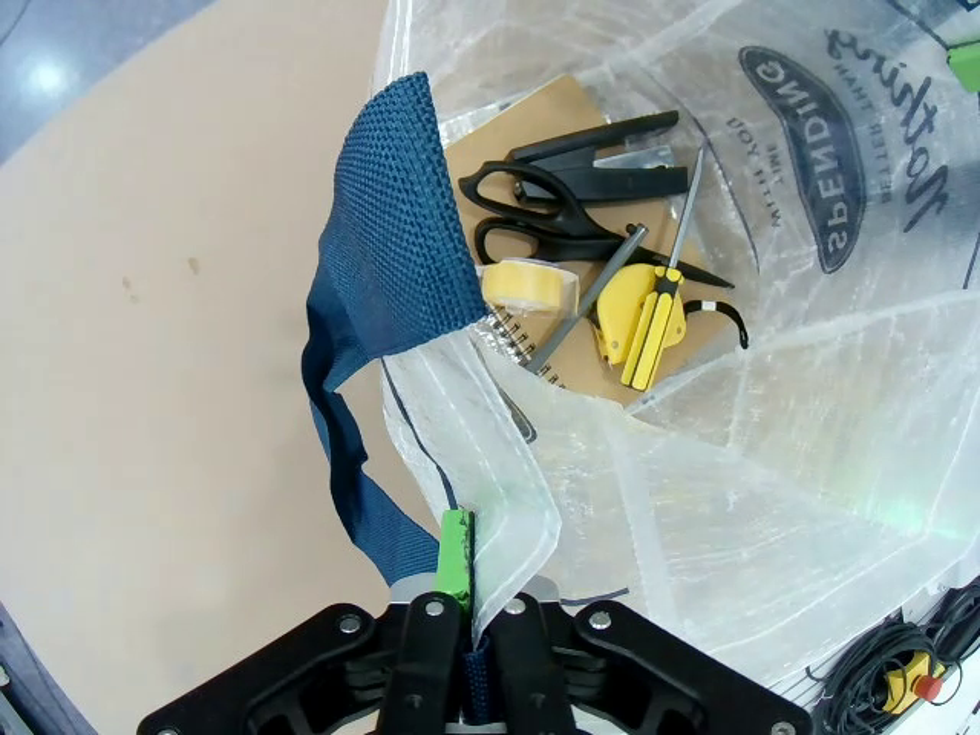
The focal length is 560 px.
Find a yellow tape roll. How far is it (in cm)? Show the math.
Pixel: (529, 285)
Edges: (523, 317), (534, 262)
Size in the image = sqrt((534 - 523)^2 + (317 - 262)^2) = 56 px
True size ≈ 3.7 cm
Depth = focal length * true size / size in the image = 560 * 3.7 / 56 = 37.0 cm
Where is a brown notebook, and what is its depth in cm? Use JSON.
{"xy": [559, 124], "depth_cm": 34.3}
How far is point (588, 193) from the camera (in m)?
0.344
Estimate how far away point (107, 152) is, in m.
0.332
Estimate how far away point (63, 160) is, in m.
0.327
